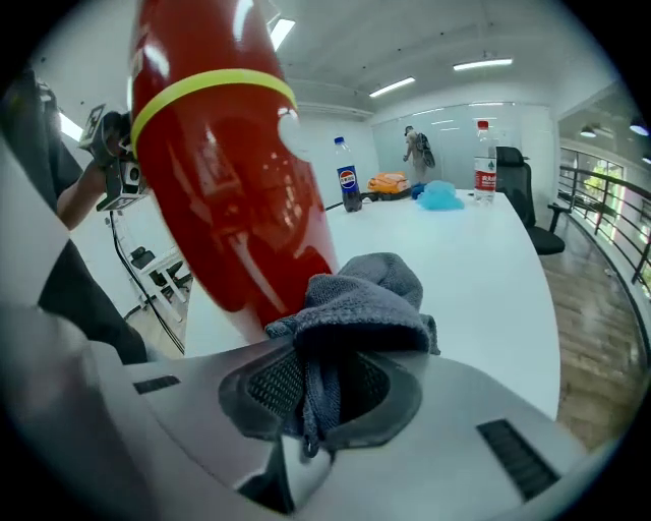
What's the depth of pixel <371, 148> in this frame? 4.41 metres
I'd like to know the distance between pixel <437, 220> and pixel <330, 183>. 4.34 metres
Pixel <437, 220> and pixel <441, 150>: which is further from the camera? pixel <441, 150>
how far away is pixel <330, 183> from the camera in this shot 4.11 metres
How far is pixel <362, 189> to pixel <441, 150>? 2.66 metres
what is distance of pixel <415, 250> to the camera 0.21 metres
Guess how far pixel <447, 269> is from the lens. 0.16 metres
